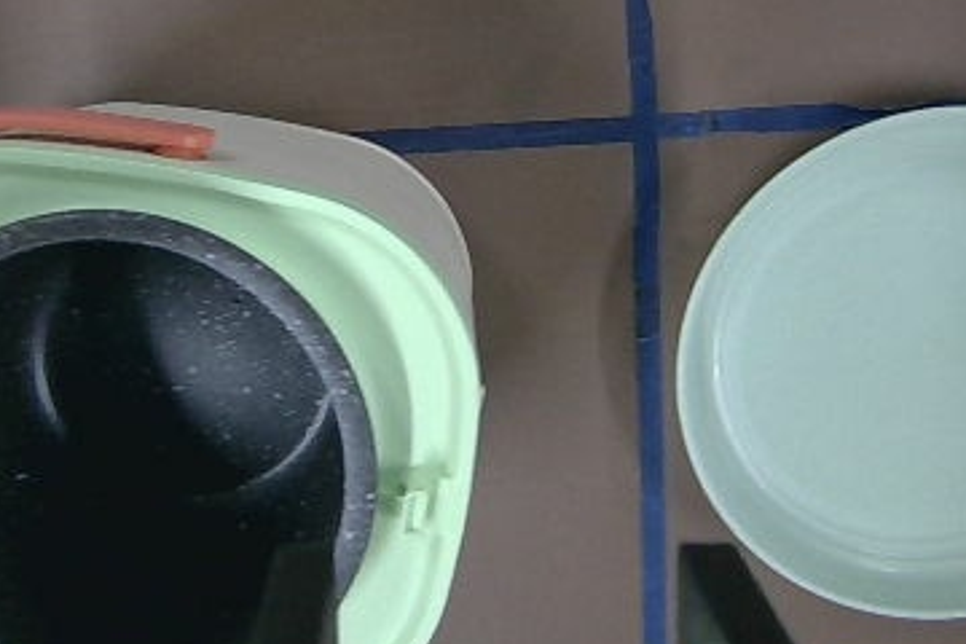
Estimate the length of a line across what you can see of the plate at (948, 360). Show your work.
Physical span ≈ 20.0 cm
Edge pixels: (948, 108), (948, 615)
Apparent span = 615 - 108 = 507 px
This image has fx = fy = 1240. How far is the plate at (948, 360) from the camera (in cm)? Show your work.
Depth = focal length * physical span / apparent span = 1240 * 20.0 / 507 = 48.9 cm
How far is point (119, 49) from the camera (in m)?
0.483
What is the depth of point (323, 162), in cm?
38.5
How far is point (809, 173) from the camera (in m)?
0.461
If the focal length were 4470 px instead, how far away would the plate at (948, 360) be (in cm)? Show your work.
Depth = focal length * physical span / apparent span = 4470 * 20.0 / 507 = 176.3 cm
